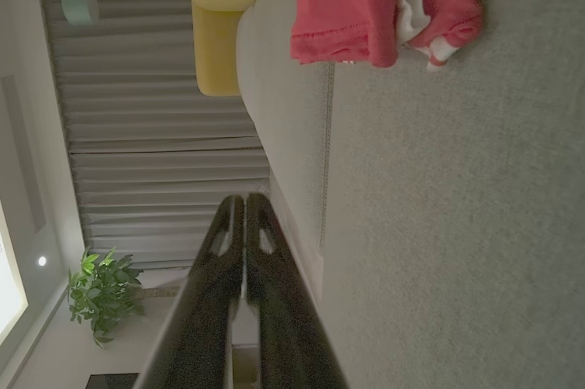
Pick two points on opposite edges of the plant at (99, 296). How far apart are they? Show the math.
Real span ≈ 67.2 cm
Opposite edges: (72, 320), (131, 268)
Span in pixels = sqrt((131 - 72)^2 + (320 - 268)^2) = 79 px
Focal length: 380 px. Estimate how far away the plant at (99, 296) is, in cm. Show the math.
Depth = focal length * real span / span in pixels = 380 * 67.2 / 79 = 323.2 cm
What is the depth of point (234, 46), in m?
2.724
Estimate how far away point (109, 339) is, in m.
3.306
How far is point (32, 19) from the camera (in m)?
3.383
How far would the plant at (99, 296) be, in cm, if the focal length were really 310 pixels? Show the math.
Depth = focal length * real span / span in pixels = 310 * 67.2 / 79 = 263.7 cm
